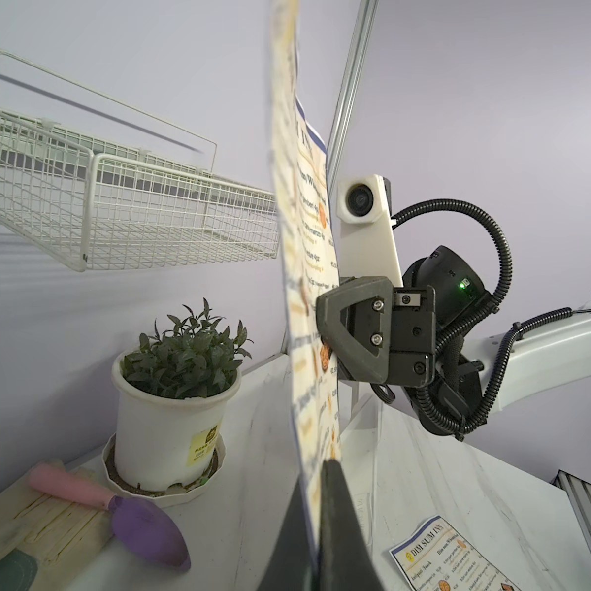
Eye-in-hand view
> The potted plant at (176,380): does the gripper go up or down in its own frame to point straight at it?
down
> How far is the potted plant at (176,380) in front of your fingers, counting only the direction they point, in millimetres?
269
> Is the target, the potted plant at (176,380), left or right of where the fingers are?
left
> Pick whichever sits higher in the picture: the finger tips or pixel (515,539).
the finger tips
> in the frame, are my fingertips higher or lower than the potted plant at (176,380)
lower
